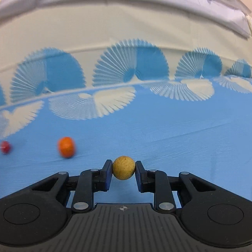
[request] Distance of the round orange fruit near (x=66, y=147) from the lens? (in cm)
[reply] About 22.7 cm.
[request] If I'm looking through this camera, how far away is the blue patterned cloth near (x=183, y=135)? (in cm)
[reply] Around 26.8 cm.
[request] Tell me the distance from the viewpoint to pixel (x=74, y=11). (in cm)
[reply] Depth: 32.5 cm.
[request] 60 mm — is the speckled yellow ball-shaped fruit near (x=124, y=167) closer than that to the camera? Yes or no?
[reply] No
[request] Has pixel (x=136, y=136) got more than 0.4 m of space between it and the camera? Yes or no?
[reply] No
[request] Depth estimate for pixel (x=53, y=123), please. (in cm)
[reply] It's 33.0 cm away.
